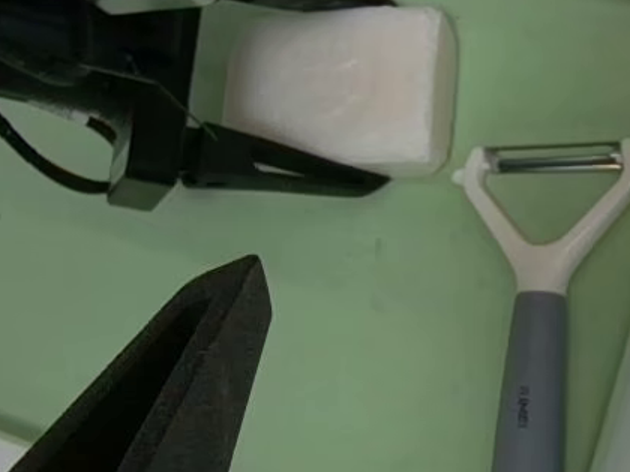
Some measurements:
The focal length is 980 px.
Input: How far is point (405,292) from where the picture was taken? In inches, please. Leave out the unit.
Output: 14.4
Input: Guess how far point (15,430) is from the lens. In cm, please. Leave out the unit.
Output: 43.6
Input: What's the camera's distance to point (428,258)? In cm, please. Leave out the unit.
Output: 36.6
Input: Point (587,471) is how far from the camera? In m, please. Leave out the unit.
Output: 0.316
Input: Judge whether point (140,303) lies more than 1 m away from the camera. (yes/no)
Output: No.
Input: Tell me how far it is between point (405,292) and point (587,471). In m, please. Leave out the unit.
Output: 0.096
